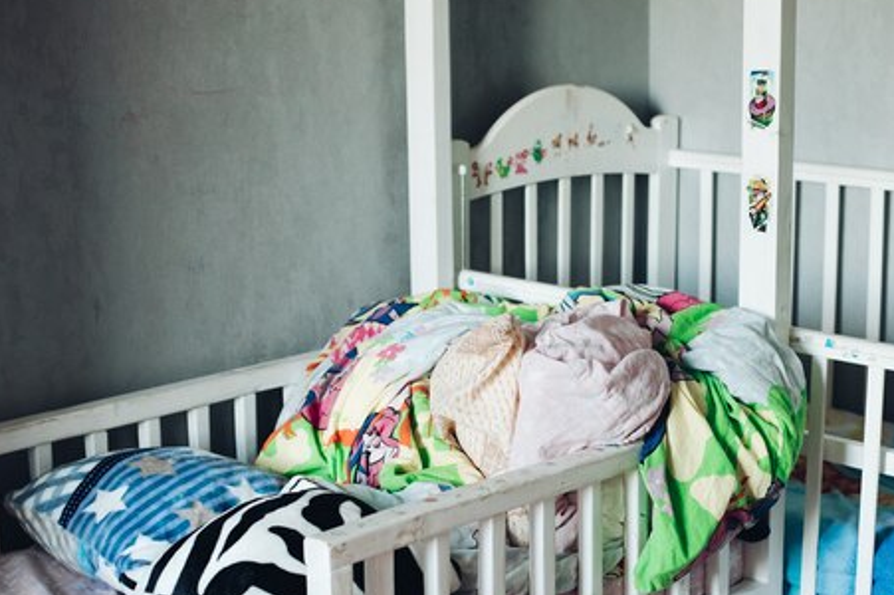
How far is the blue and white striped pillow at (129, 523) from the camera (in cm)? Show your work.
Edges: (8, 509), (284, 479)
Real size ≈ 38.1 cm
Size in pixels = √((284 - 8)² + (509 - 479)²) = 278 px
Focal length ≈ 1670 px
Distance = focal length · real size / size in pixels = 1670 · 38.1 / 278 = 228.9 cm
